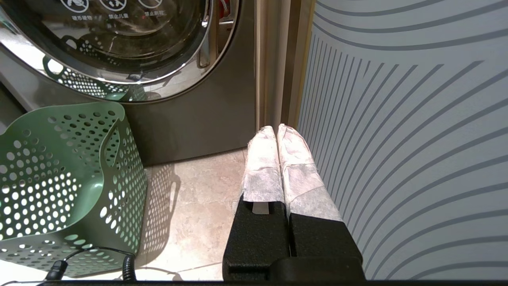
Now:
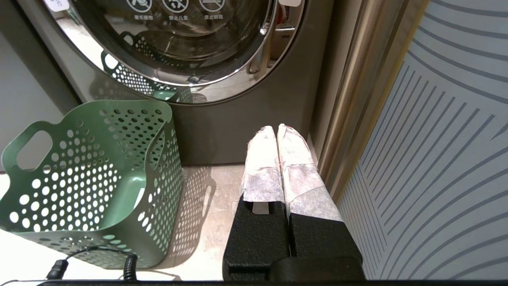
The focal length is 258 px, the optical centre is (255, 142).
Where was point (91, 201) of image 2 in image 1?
[50, 212]
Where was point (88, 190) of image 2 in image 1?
[45, 201]
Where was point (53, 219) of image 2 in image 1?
[9, 233]
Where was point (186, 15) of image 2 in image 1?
[126, 13]
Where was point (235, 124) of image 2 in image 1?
[192, 118]
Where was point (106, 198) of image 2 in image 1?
[67, 208]
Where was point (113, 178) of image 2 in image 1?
[73, 187]
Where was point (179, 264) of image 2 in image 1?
[152, 260]
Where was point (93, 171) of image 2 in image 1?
[49, 181]
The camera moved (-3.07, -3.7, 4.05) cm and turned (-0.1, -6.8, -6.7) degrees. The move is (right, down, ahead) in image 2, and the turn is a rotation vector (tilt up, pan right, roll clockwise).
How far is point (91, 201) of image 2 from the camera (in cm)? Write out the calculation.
Match in image 1: (50, 212)
Lens distortion: small
With the camera's turn undone = (50, 212) rotated by (0.1, 6.8, 6.7) degrees = (90, 185)
Disparity in y = 185 − 201 = -16 px
Pixels from centre = 185 − 142 = 43 px
Depth = (focal length × move down − pixels from centre × move ahead) ÷ disparity = (258 × (-3.7) − 43 × 4.05) ÷ (-16) = (-954.6 − 174.15) ÷ (-16) = -1128.75 ÷ (-16) = 70.5 cm
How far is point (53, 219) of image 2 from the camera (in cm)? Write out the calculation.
Match in image 1: (9, 233)
Lens distortion: small
With the camera's turn undone = (9, 233) rotated by (0.1, 6.8, 6.7) degrees = (54, 199)
Disparity in y = 199 − 219 = -20 px
Pixels from centre = 199 − 142 = 57 px
Depth = (focal length × move down − pixels from centre × move ahead) ÷ disparity = (258 × (-3.7) − 57 × 4.05) ÷ (-20) = (-954.6 − 230.85) ÷ (-20) = -1185.45 ÷ (-20) = 59.3 cm
